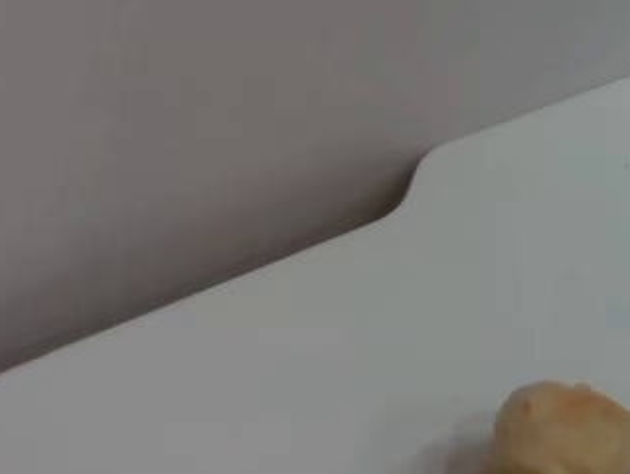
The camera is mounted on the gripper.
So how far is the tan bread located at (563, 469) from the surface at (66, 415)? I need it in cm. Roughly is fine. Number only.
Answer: 15
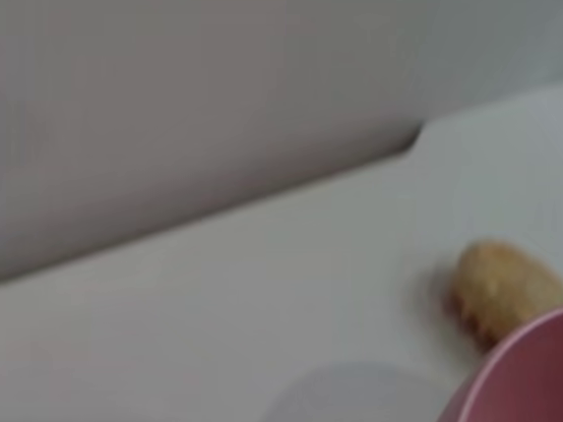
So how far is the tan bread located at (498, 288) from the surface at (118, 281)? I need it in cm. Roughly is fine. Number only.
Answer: 21
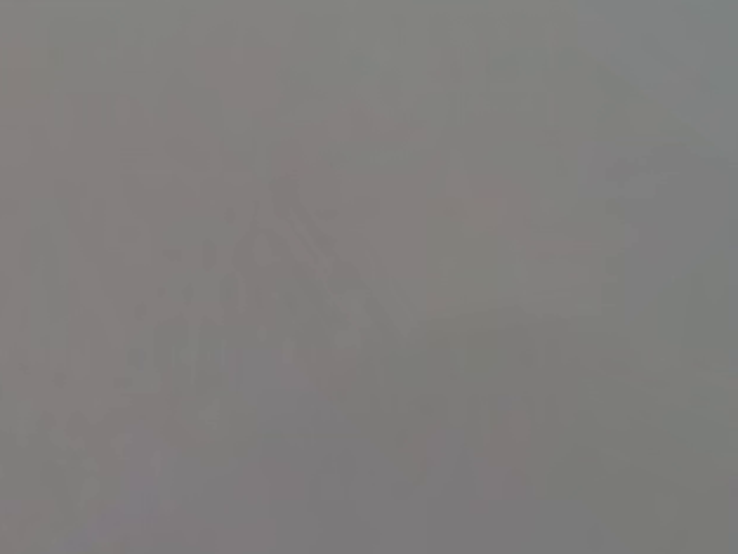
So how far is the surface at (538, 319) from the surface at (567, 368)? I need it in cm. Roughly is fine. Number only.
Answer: 2
